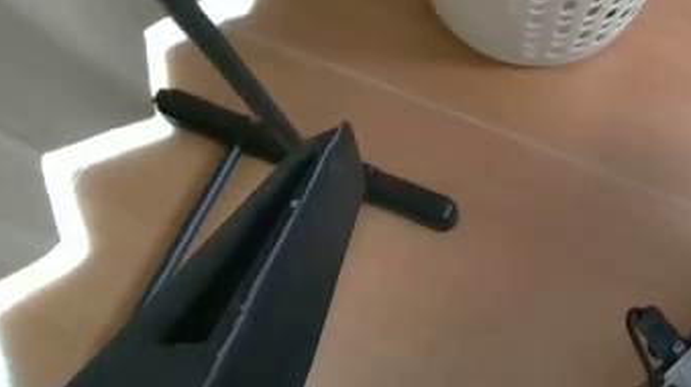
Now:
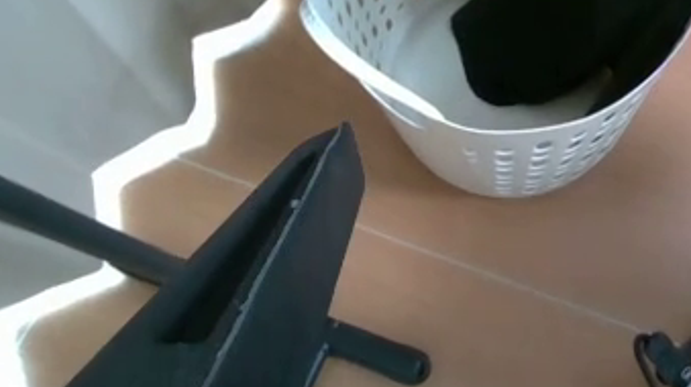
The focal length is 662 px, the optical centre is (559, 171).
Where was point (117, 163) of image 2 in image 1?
[165, 24]
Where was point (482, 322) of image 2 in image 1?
[508, 179]
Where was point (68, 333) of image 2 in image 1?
[120, 177]
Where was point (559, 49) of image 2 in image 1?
out of view
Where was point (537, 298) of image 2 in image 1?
[559, 159]
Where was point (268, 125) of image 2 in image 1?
out of view
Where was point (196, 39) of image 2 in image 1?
out of view
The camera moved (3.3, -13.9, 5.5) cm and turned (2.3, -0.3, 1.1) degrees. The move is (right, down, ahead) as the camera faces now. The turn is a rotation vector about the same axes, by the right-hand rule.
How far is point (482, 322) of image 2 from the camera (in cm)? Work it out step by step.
Same point in image 1: (508, 179)
Lens distortion: small
Without the rotation = (508, 179) rotated by (-2.3, 0.3, -1.1) degrees = (512, 207)
Disparity in y = 207 - 322 = -115 px
Pixels from centre = 207 - 171 = 36 px
Depth = (focal length * move down - pixels from centre * move ahead) / disparity = (662 * (-13.9) - 36 * 5.5) / (-115) = (-9201.8 - 198) / (-115) = -9399.8 / (-115) = 81.7 cm
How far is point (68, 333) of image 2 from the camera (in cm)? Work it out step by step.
Same point in image 1: (120, 177)
Lens distortion: too large to triangulate
Estimated depth: about 77.0 cm
